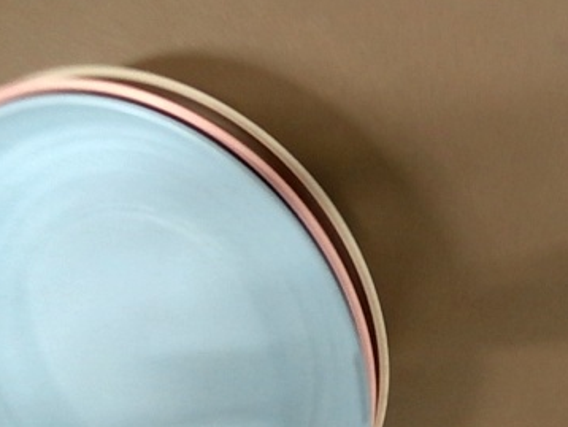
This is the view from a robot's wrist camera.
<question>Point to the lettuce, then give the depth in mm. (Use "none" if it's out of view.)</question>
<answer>none</answer>
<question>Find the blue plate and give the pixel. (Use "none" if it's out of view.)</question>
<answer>(111,338)</answer>
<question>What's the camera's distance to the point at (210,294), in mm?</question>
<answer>The depth is 224 millimeters.</answer>
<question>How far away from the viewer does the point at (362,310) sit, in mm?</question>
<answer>189 millimeters or so.</answer>
